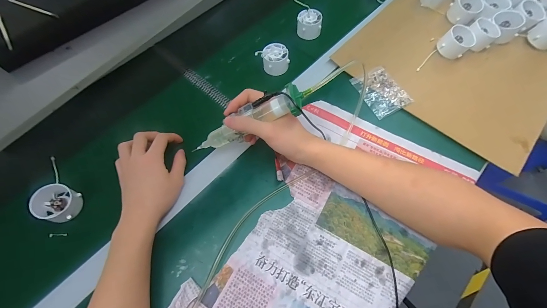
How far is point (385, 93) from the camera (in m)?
0.45
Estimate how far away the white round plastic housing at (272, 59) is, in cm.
48.2
